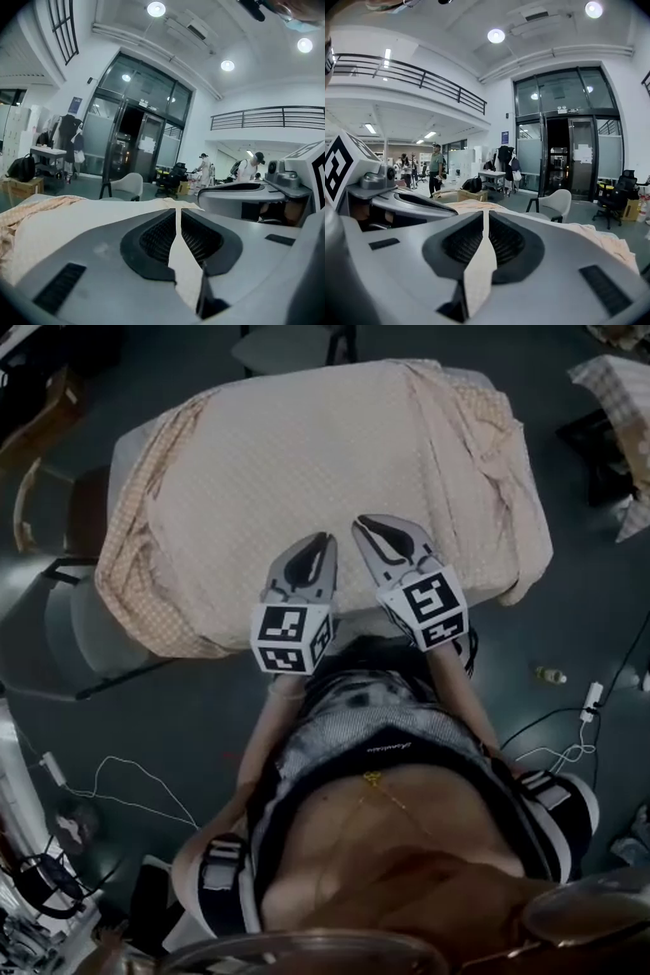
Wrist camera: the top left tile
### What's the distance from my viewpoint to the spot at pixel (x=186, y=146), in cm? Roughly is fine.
370

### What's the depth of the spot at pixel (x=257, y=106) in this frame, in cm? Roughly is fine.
217

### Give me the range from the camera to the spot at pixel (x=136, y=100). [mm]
2896

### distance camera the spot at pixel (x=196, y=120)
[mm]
3718

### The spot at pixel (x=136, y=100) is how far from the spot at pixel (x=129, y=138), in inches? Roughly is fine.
52

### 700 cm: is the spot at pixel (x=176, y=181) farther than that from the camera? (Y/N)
N

